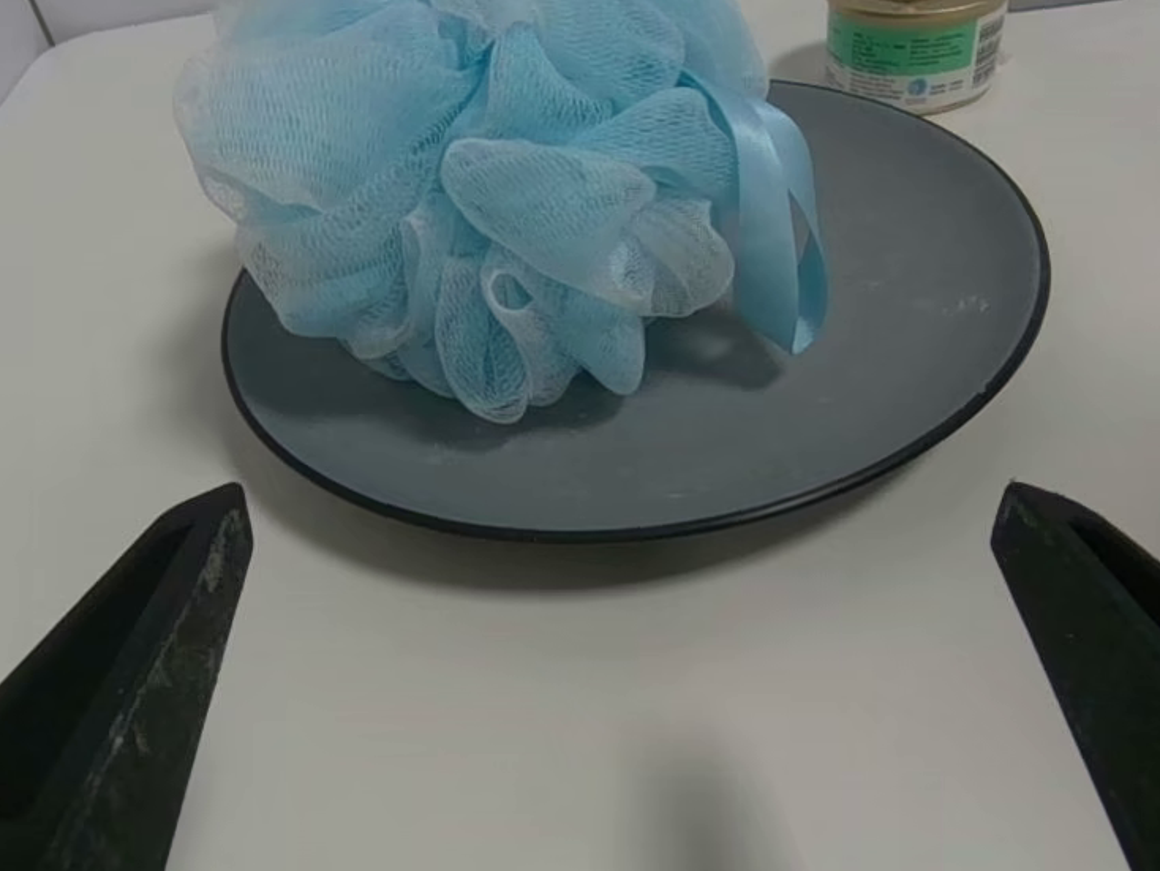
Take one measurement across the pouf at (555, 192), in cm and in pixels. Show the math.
True size ≈ 14.0 cm
Opposite edges: (204, 192), (813, 192)
Size in pixels = 813 − 204 = 609 px
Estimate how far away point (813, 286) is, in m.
0.261
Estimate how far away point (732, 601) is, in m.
0.228
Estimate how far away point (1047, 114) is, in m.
0.353
